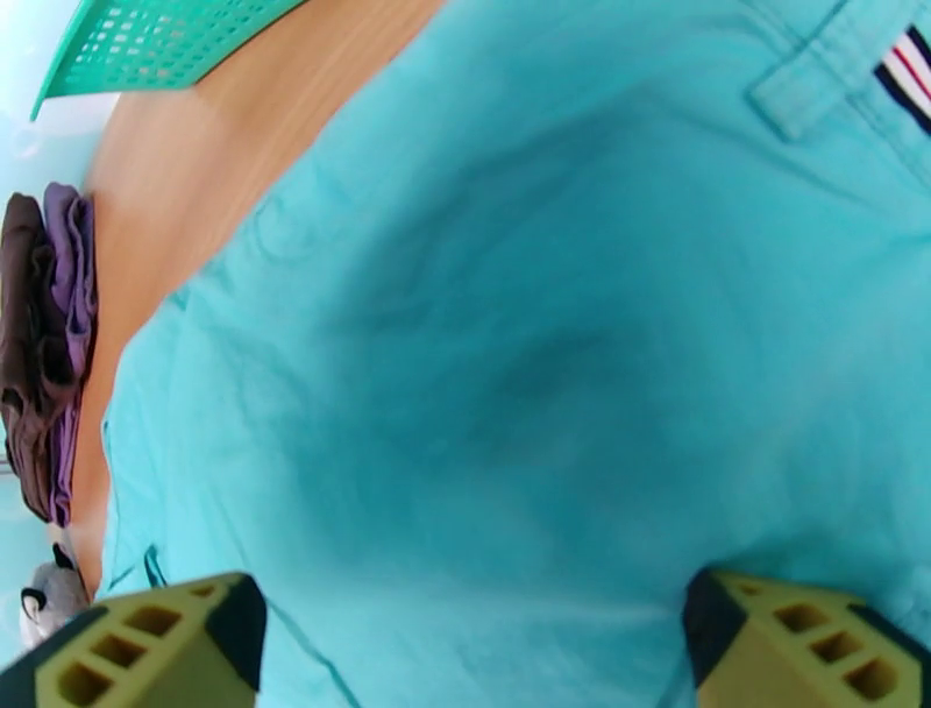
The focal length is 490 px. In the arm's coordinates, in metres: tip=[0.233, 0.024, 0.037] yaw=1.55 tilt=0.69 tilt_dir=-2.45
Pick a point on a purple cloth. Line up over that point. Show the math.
Purple cloth: pixel (69, 298)
Spot straight below the gripper: (528, 576)
Gap right in the image ≈ -0.373 m
Gap up in the image ≈ 0.108 m
Image right, in the arm's axes = (cos(yaw), sin(yaw)) = (cos(1.55), sin(1.55)) = (0.021, 1.000)
Image up, in the arm's axes = (-sin(yaw), cos(yaw)) = (-1.000, 0.021)
Move = gap right × image right + gap up × image up = -0.373 × (0.021, 1.000) + 0.108 × (-1.000, 0.021) = (-0.116, -0.371) m
Target = tip + move = (0.233, 0.024) + (-0.116, -0.371) = (0.117, -0.347) m
Length of the move = √((-0.116)² + (-0.371)²) = 0.389 m
Lined up before moving (within 0.02 m)? 0.389 ≥ 0.02, so no
